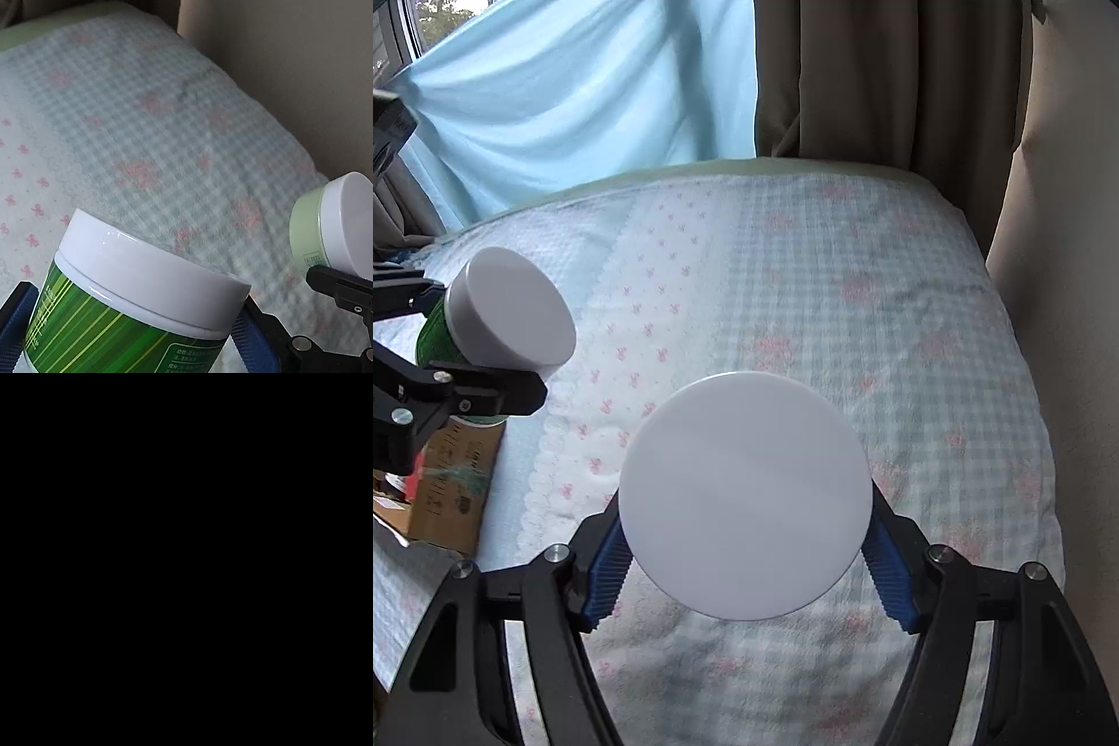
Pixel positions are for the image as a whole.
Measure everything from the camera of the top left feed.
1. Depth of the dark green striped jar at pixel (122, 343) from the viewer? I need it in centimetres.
6.1
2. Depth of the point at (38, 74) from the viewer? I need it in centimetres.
37.8
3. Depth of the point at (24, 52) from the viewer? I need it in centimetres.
38.7
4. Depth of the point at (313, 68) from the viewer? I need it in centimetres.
50.6
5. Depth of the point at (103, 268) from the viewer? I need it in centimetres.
6.5
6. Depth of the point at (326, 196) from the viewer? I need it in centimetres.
15.4
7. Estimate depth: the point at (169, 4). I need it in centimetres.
62.0
